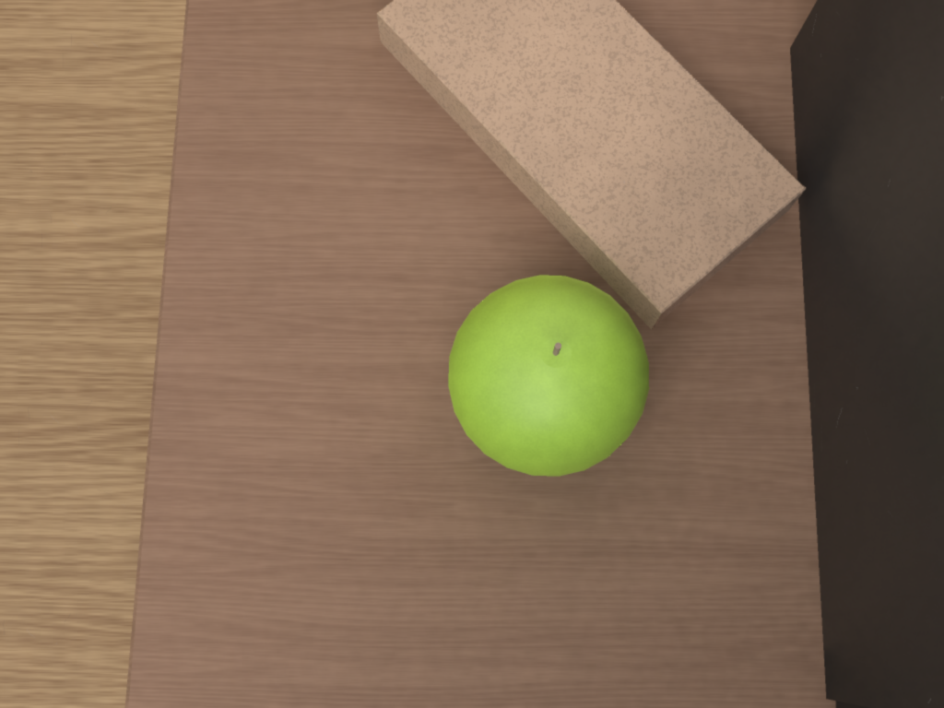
the point at (19, 391) z distance from camera ... 1.106 meters
depth at the point at (562, 7) ... 0.505 meters
the box at pixel (598, 135) camera distance ... 0.489 meters
estimated depth of the point at (753, 536) ... 0.473 meters
